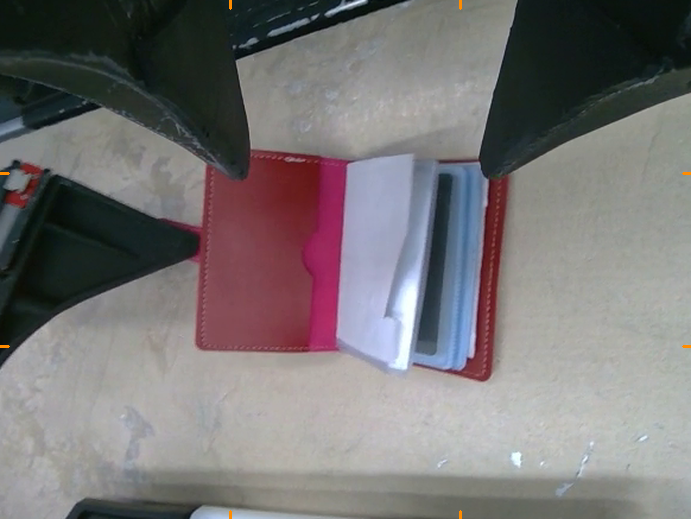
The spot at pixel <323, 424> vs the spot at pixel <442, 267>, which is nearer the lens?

the spot at pixel <442, 267>

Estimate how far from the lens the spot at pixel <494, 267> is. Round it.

0.22m

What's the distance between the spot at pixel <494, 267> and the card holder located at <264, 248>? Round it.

0.11m

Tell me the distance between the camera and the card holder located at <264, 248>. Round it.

0.24m

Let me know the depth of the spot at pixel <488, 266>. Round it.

0.22m

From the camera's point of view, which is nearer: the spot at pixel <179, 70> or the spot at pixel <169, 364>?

the spot at pixel <179, 70>

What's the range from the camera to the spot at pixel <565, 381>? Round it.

0.21m

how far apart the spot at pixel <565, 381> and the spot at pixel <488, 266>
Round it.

0.06m

